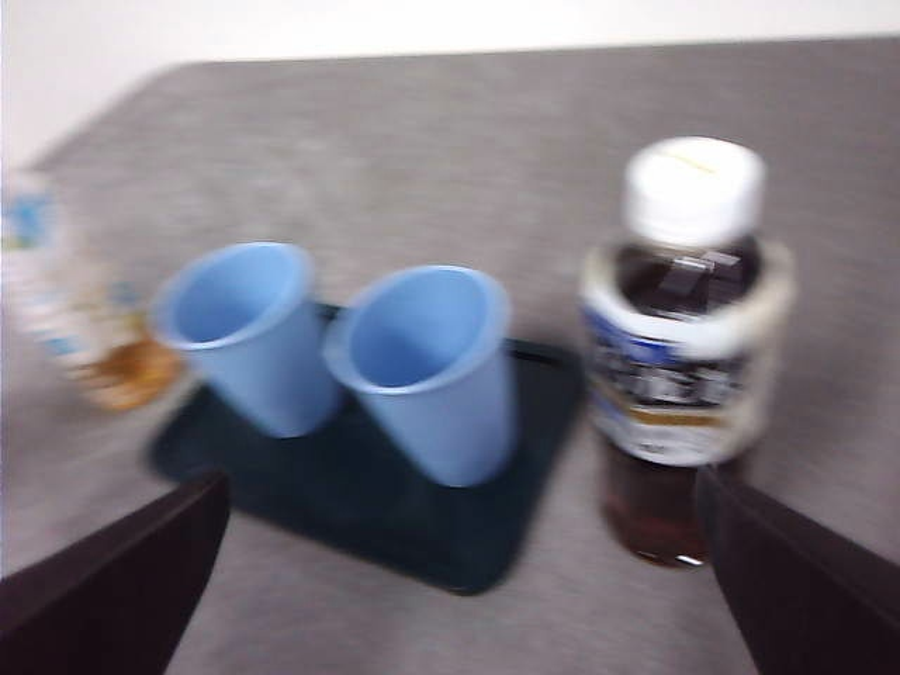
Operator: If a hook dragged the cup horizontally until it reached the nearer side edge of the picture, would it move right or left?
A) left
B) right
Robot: A
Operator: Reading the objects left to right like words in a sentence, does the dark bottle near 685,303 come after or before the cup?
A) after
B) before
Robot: A
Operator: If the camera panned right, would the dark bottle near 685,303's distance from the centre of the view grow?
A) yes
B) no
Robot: B
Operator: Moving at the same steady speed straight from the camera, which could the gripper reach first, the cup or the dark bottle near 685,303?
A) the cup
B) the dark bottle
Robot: B
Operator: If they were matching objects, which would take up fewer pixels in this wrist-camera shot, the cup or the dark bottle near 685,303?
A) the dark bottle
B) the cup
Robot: B
